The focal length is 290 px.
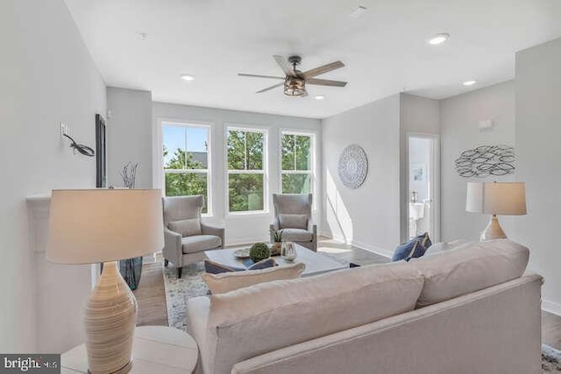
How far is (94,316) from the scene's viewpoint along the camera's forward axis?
106cm

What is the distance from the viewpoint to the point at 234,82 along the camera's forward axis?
3980 mm

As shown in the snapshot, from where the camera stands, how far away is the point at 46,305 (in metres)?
1.47

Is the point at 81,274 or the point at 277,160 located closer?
the point at 81,274

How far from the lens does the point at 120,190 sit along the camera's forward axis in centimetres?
106

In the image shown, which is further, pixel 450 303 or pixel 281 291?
pixel 450 303

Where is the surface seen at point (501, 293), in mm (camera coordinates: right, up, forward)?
(1118, -540, 1462)

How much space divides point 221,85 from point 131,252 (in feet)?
11.4

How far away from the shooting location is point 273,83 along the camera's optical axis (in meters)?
4.07

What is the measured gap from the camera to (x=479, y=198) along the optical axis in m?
2.43

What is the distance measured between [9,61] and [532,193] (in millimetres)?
4138

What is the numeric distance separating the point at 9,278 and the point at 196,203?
3286 mm

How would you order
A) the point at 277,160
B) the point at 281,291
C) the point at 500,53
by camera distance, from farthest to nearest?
the point at 277,160
the point at 500,53
the point at 281,291

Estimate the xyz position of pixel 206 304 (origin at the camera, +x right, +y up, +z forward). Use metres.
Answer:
(-0.39, -0.61, 1.51)

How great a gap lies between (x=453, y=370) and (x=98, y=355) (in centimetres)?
151

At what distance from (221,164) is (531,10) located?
4.56 meters

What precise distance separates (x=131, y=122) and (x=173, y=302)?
9.18 feet

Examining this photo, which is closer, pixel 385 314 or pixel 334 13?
pixel 385 314

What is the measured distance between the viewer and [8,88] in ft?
4.07

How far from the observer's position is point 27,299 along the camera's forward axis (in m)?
1.35

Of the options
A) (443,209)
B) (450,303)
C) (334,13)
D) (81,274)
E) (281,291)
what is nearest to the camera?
(281,291)

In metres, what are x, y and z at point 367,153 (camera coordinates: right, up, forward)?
(1.54, 0.59, 5.12)

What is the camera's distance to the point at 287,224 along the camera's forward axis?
16.0ft
